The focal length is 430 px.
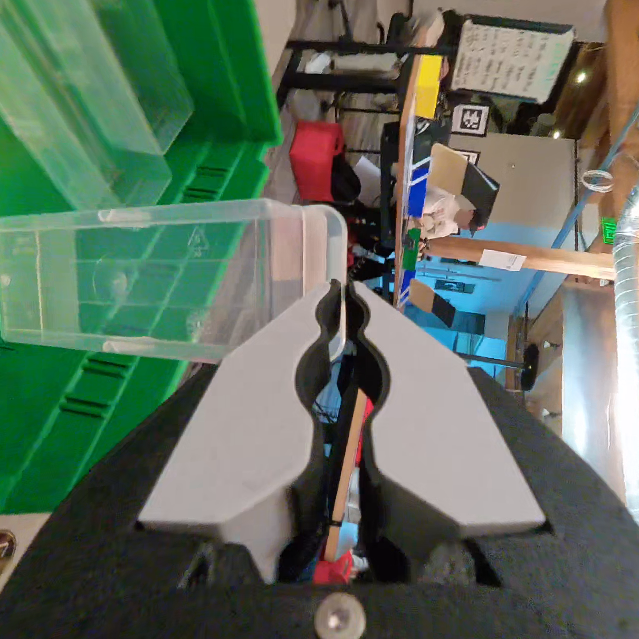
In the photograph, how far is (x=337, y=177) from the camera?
106.81 inches

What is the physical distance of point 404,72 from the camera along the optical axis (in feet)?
7.130

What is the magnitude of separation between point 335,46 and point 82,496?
1651 mm

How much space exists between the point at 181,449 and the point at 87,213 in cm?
13.5

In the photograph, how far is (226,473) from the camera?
0.234ft

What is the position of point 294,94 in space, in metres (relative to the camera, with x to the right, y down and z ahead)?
(-0.145, -1.347, 2.591)

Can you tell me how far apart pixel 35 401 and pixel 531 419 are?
24.4 centimetres

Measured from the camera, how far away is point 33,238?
18.5cm

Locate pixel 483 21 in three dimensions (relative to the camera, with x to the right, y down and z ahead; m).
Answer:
(0.491, -0.889, 1.257)

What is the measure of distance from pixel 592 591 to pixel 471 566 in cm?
1.5

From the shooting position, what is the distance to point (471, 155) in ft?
11.522

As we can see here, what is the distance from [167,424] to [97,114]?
0.274 m

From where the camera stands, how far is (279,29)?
56.1 centimetres

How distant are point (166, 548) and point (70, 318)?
150mm

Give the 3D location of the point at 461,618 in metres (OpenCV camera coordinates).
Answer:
(0.017, 0.035, 0.048)

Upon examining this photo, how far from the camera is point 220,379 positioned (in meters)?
0.092

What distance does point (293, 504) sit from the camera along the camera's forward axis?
69 millimetres

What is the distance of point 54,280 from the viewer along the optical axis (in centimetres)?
18.4
